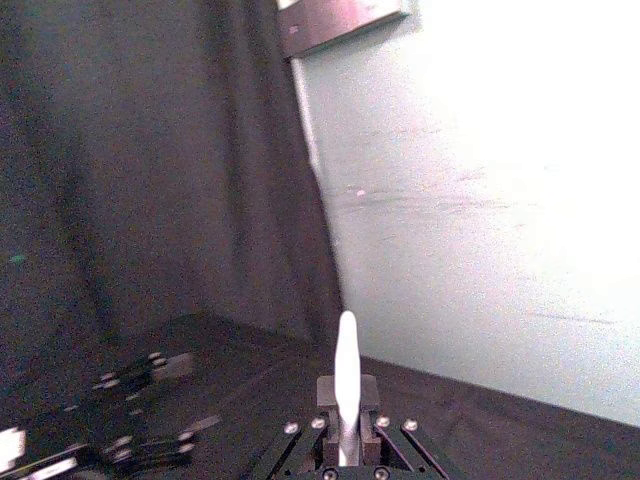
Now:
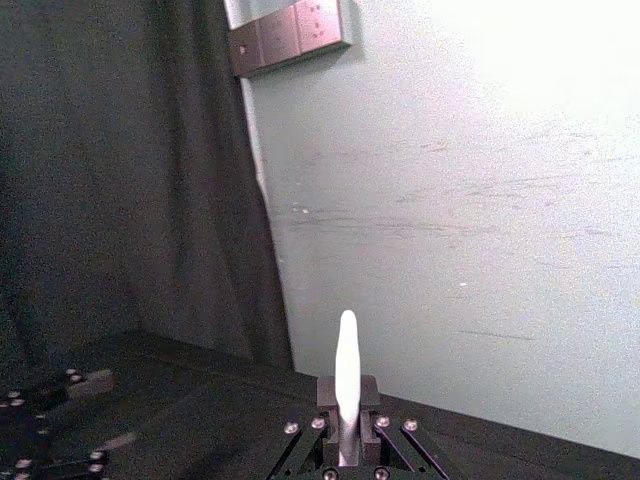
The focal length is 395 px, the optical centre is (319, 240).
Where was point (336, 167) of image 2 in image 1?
[392, 146]
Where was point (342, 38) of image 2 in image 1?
[399, 8]
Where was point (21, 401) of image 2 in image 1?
[115, 382]
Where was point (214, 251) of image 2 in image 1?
[271, 235]
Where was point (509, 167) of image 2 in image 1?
[585, 138]
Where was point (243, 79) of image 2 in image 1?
[295, 60]
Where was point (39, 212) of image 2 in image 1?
[111, 204]
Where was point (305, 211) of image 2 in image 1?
[361, 192]
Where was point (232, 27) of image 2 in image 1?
[281, 7]
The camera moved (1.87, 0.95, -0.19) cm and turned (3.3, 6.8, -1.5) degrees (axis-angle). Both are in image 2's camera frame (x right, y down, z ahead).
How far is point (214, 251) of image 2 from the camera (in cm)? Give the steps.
In image 1: (271, 235)
Lens distortion: small
Without the rotation = (271, 235) rotated by (-3.3, -6.8, 1.5) degrees = (222, 256)
Shift in x = 222 − 214 = 8 px, too small to triangulate
Estimated depth ≈ 84.0 cm
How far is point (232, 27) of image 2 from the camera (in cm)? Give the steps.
In image 1: (281, 7)
Lens distortion: small
Without the rotation = (281, 7) rotated by (-3.3, -6.8, 1.5) degrees = (241, 31)
Shift in x = 241 − 232 = 9 px, too small to triangulate
Estimated depth ≈ 78.4 cm
